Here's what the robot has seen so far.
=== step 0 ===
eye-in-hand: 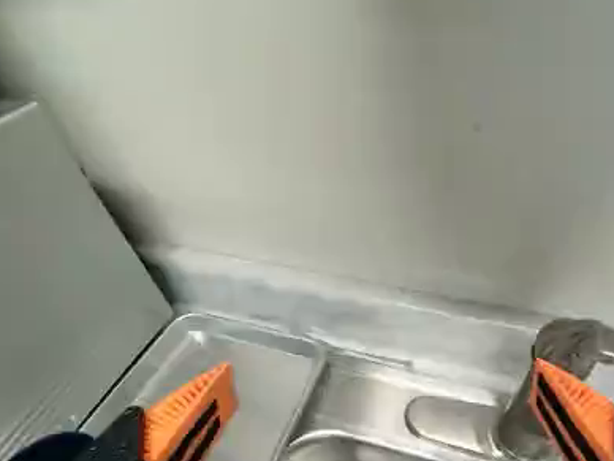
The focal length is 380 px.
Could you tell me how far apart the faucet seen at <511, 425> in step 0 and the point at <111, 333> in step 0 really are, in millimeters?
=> 460
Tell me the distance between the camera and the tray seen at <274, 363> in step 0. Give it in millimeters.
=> 505
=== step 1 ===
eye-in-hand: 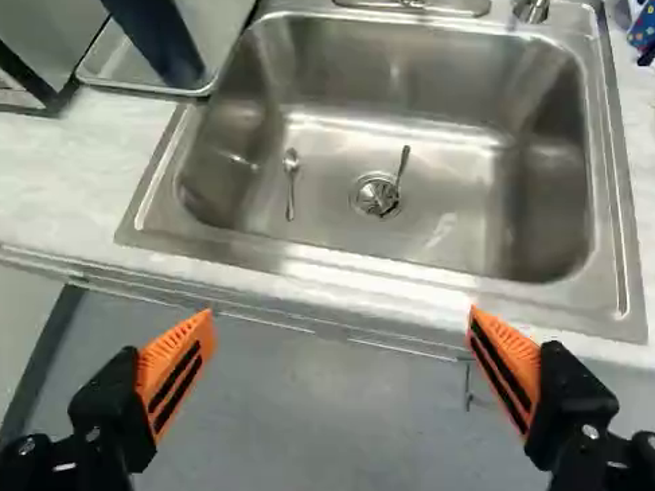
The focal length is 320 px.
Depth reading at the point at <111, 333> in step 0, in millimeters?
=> 482
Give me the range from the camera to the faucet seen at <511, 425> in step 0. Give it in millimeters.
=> 326
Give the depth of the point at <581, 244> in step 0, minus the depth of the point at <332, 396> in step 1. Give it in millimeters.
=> -769
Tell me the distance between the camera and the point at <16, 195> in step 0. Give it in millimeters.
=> 386
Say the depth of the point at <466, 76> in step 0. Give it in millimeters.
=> 286
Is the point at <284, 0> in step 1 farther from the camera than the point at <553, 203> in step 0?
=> Yes
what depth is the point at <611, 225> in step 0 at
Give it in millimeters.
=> 294
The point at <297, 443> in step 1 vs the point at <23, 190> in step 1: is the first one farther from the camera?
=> Yes
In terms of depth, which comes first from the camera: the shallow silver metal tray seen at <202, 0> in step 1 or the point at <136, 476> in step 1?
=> shallow silver metal tray seen at <202, 0> in step 1
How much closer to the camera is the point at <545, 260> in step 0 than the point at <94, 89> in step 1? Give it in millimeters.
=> 165
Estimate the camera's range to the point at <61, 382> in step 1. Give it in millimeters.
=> 1159
